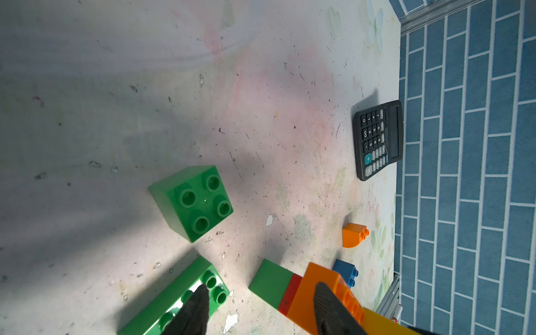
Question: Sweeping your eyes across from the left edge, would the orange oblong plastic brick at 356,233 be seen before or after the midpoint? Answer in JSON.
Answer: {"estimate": "after"}

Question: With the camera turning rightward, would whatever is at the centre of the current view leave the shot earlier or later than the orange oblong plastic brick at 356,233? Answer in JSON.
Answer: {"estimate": "earlier"}

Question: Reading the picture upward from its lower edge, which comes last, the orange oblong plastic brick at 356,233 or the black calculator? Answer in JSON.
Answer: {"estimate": "the black calculator"}

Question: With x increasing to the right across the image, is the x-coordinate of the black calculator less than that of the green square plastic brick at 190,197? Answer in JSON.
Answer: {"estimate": "no"}

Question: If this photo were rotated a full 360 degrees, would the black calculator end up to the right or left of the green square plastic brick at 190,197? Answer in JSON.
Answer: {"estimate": "right"}

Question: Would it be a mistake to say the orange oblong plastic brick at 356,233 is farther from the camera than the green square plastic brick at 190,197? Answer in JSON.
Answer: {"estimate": "no"}

